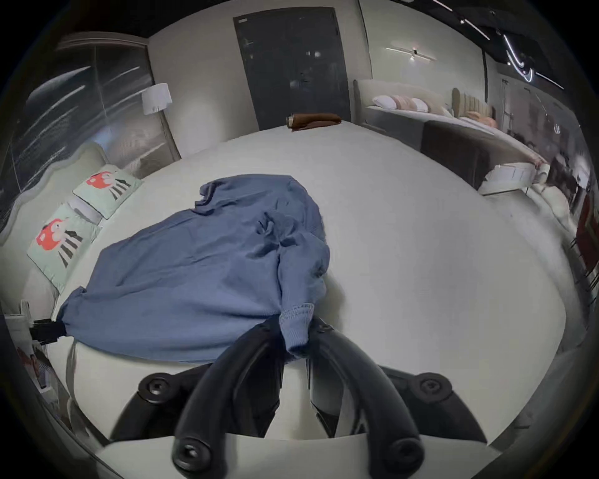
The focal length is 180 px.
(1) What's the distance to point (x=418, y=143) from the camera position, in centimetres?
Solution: 127.5 centimetres
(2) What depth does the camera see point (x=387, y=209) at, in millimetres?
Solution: 253 millimetres
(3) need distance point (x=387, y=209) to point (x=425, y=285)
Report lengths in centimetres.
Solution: 13.7 centimetres
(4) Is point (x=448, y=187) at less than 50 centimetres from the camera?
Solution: yes
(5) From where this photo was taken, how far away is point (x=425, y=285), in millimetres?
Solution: 156 millimetres
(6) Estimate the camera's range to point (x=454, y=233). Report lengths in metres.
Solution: 0.196 metres
